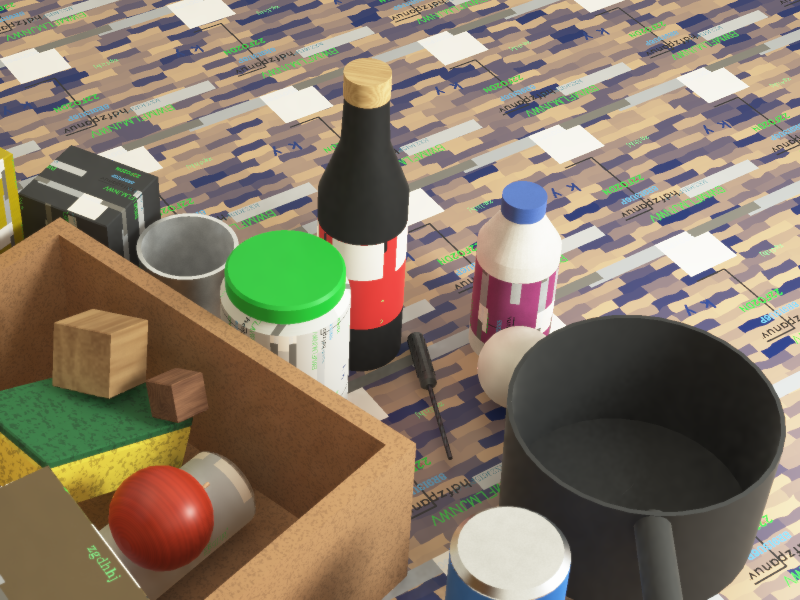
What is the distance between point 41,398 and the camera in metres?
1.056

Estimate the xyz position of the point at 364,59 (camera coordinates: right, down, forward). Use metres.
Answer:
(-0.022, -0.150, 1.098)

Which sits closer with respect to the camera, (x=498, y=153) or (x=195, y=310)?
(x=195, y=310)

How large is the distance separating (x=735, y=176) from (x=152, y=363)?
1.708 feet

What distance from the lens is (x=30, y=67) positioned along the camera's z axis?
1.472 meters

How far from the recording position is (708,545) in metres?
1.041

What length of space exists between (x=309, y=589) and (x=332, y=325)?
0.174 meters

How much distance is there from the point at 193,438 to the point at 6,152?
0.220 metres

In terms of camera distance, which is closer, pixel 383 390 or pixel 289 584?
pixel 289 584

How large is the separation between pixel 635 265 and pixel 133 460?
1.452ft

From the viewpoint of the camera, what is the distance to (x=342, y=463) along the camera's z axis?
1050 millimetres

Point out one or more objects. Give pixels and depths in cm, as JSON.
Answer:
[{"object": "screwdriver", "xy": [426, 377], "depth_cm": 120.4}, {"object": "cube", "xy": [177, 395], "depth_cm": 105.1}]

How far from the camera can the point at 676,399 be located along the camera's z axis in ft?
3.836

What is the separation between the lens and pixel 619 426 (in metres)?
1.188

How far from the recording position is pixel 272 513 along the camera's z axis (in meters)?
1.120

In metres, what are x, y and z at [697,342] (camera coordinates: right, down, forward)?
(0.191, 0.027, 1.132)

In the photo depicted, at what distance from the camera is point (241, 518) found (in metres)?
1.079

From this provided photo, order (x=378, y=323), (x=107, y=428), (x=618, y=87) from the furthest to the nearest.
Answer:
(x=618, y=87) → (x=378, y=323) → (x=107, y=428)
